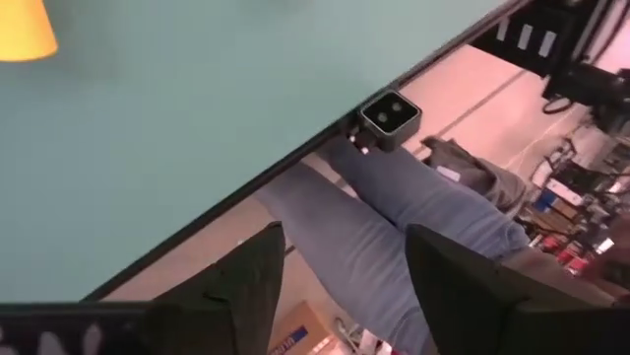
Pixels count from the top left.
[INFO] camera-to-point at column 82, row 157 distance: 193 millimetres.
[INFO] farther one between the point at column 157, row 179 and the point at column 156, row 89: The point at column 157, row 179.
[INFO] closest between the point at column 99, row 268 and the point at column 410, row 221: The point at column 99, row 268.
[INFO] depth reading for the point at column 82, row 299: 261 millimetres.
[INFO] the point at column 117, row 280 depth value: 269 millimetres.
